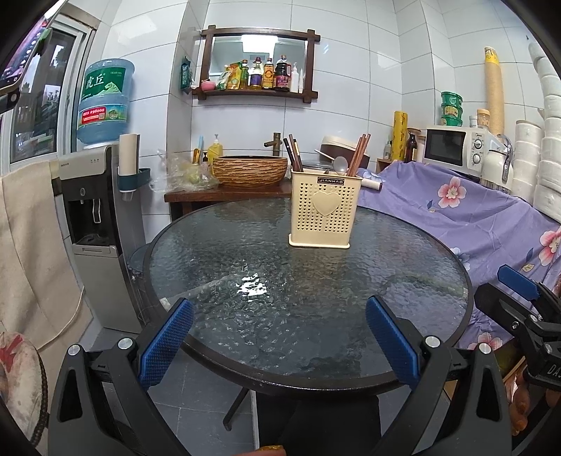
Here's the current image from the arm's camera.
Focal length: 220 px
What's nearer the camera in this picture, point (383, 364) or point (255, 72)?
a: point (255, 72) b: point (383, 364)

b

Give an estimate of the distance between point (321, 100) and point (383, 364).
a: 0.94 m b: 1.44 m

b

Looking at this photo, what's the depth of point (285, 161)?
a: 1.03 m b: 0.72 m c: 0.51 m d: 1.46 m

a

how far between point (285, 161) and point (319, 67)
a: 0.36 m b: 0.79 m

b

